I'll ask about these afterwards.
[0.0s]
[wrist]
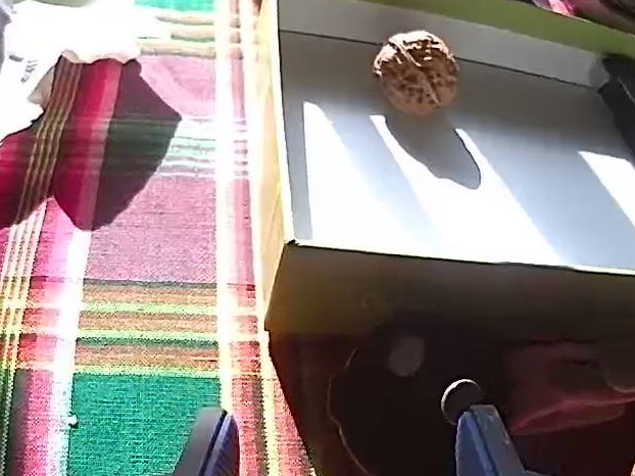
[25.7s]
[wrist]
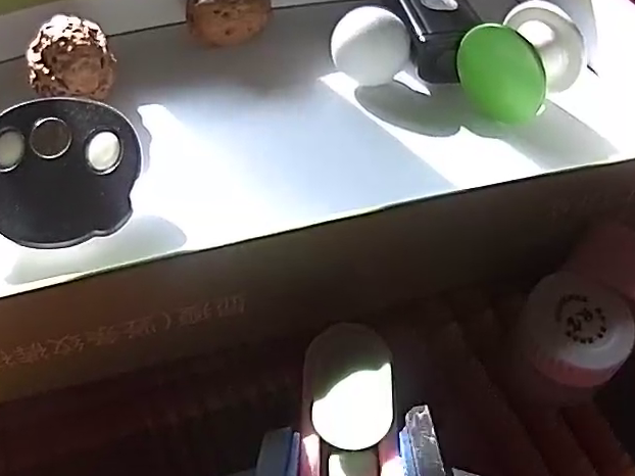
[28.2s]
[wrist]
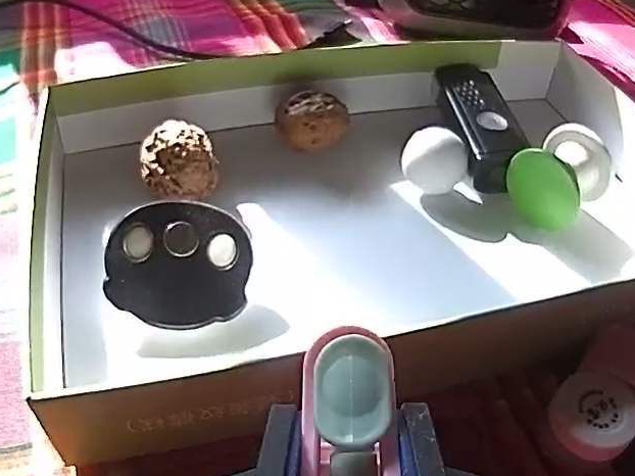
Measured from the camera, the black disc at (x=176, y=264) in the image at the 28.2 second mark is nineteen centimetres away.
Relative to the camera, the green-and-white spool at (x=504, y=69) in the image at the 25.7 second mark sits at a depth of eighteen centimetres.
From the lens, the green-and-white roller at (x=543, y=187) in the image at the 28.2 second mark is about twenty-two centimetres away.
